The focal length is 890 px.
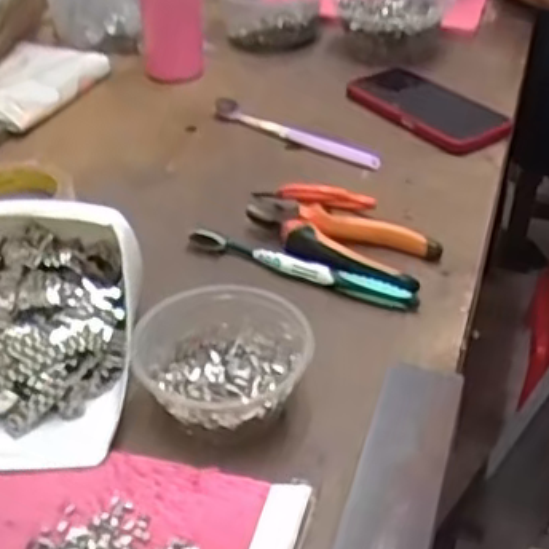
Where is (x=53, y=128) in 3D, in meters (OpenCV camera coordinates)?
(-0.207, -0.137, 0.840)

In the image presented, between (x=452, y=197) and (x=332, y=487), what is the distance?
1.062ft

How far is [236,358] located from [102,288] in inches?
3.95

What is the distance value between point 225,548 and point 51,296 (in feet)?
0.66

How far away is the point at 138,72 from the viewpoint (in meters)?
0.96

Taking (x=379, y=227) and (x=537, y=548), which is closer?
(x=379, y=227)

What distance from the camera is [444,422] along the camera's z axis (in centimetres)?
53.0

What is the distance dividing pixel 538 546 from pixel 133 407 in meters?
0.79

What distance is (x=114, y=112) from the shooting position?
86.5 cm

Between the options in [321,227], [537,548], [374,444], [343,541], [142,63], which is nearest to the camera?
[343,541]

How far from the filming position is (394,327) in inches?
24.38

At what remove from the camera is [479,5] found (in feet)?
3.59

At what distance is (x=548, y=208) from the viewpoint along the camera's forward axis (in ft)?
5.81

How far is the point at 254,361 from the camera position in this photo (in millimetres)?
559

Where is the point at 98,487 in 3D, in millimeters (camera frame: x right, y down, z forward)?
(-97, 118, 496)

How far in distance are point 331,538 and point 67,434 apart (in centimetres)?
16.5

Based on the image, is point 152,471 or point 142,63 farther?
point 142,63

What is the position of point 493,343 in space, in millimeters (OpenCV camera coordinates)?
(412, 130, 1662)

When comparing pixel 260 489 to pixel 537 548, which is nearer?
pixel 260 489

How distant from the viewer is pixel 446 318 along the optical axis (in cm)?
62.3

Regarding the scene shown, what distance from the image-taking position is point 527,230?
1843 mm

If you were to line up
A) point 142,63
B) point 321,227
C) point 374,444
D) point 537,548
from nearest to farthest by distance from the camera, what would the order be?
point 374,444
point 321,227
point 142,63
point 537,548

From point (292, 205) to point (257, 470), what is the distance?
0.26 metres
